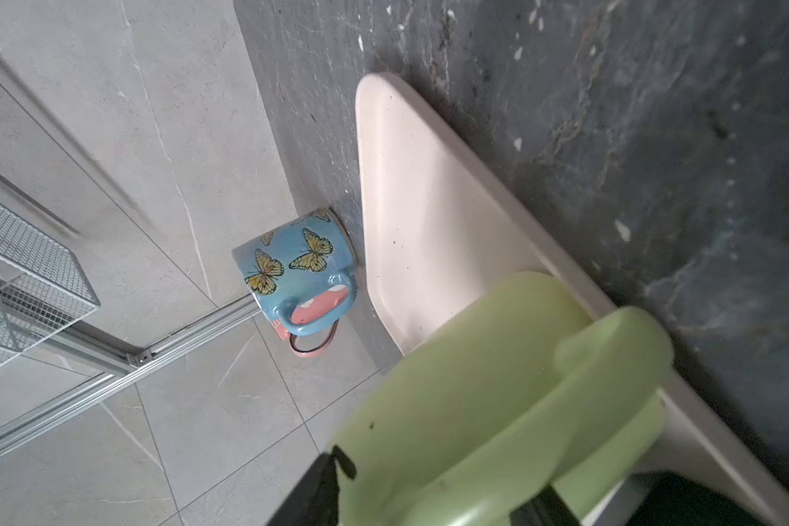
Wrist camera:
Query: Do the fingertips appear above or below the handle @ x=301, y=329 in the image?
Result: below
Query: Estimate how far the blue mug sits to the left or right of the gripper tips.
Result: left 129 mm
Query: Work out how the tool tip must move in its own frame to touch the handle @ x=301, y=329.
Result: left 123 mm, down 128 mm, forward 239 mm
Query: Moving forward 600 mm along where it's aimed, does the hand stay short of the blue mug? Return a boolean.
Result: false
